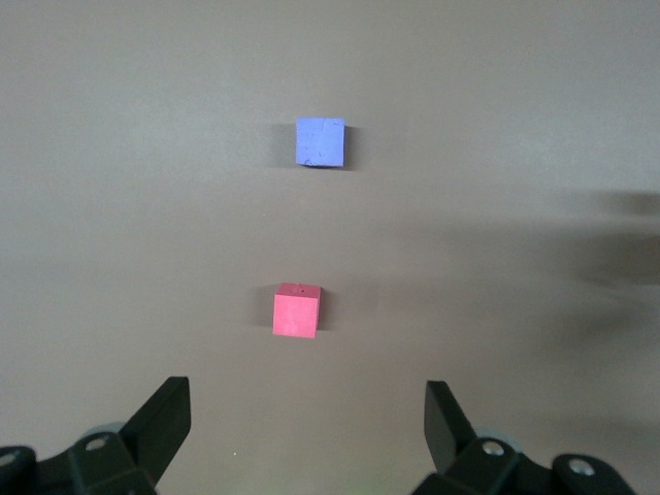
Is the point at (206, 458) or is the point at (545, 60) the farther one from the camera?
=> the point at (206, 458)
What's the camera's distance to the point at (334, 319) in centimetres?
=> approx. 61.5 centimeters
What's the camera depth reading for the point at (377, 180) in centimetres?
=> approx. 57.7 centimeters
Estimate the camera's range to the point at (350, 143). Answer in centimetres.
=> approx. 56.8 centimeters
Camera-to-point at (199, 64) range in centimetres?
=> approx. 55.4 centimeters
